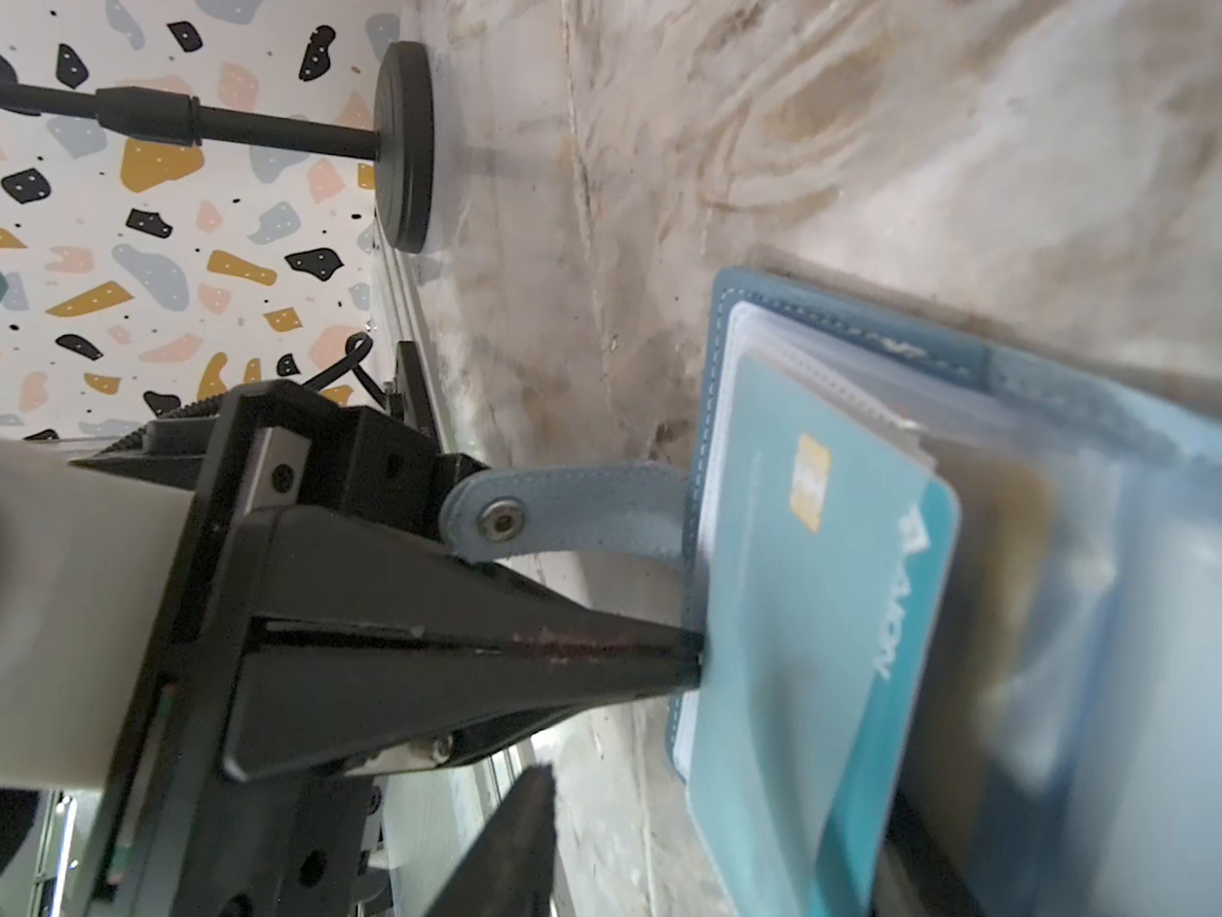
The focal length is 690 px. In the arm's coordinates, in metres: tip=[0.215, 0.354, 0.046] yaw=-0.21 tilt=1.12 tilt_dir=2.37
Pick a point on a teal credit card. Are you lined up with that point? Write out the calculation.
Teal credit card: pixel (836, 508)
Where the gripper would land if lowered vertically: (775, 774)
Offset right in the picture ≈ 0.015 m
Offset up in the picture ≈ 0.038 m
Picture right, in the arm's axes = (cos(yaw), sin(yaw)) = (cos(-0.21), sin(-0.21)) = (0.978, -0.208)
Picture up, in the arm's axes = (-sin(yaw), cos(yaw)) = (0.208, 0.978)
Move = offset right × picture right + offset up × picture up = 0.015 × (0.978, -0.208) + 0.038 × (0.208, 0.978) = (0.023, 0.034) m
Target = tip + move = (0.215, 0.354) + (0.023, 0.034) = (0.238, 0.388) m
Distance to move = √(0.023² + 0.034²) = 0.041 m
Lined up (within 0.02 m)? 0.041 ≥ 0.02, so no
